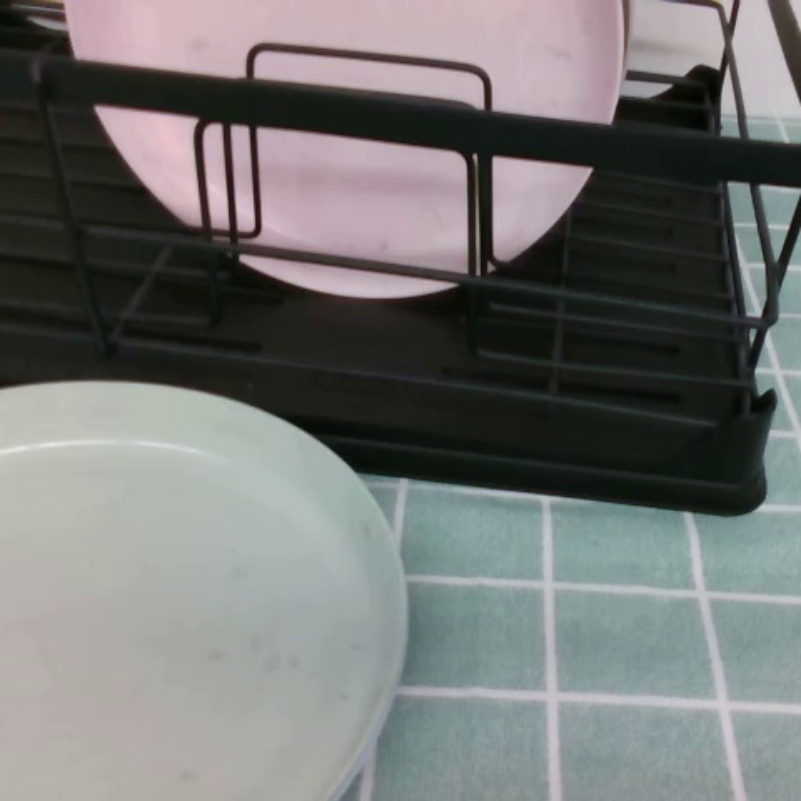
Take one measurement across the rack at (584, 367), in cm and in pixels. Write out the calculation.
Real size ≈ 16.0 cm
Opposite edges: (418, 59), (418, 476)
Size in pixels = 476 - 59 = 417 px
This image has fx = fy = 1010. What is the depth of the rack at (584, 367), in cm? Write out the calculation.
Depth = focal length × real size / size in pixels = 1010 × 16.0 / 417 = 38.8 cm
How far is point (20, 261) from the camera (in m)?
0.399
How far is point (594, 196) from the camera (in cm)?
47.3
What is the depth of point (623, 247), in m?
0.443
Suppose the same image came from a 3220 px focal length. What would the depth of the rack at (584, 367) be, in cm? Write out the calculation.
Depth = focal length × real size / size in pixels = 3220 × 16.0 / 417 = 123.5 cm
